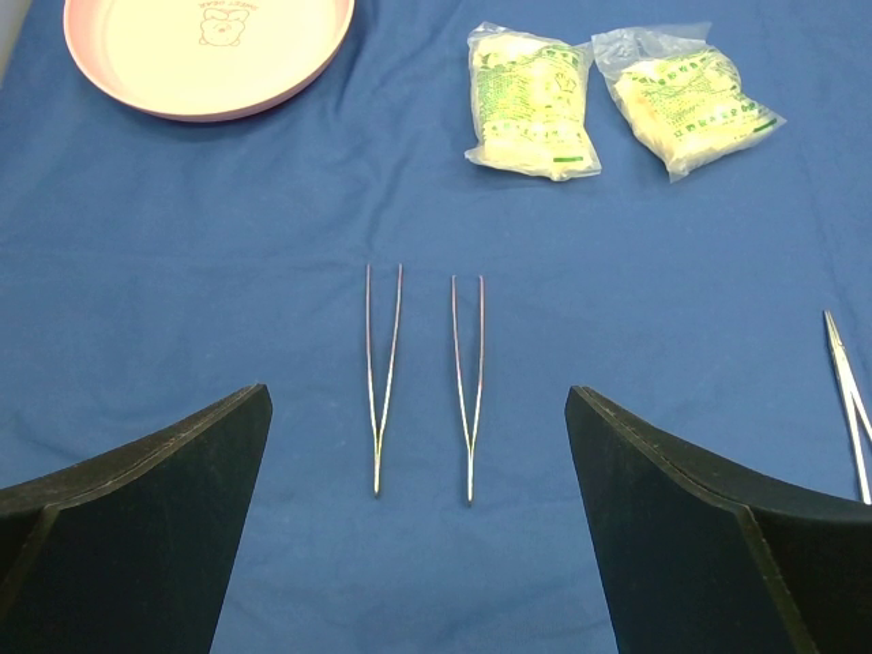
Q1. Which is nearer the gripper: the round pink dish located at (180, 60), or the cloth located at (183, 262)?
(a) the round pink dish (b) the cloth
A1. b

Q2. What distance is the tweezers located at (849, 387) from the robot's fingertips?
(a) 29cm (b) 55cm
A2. a

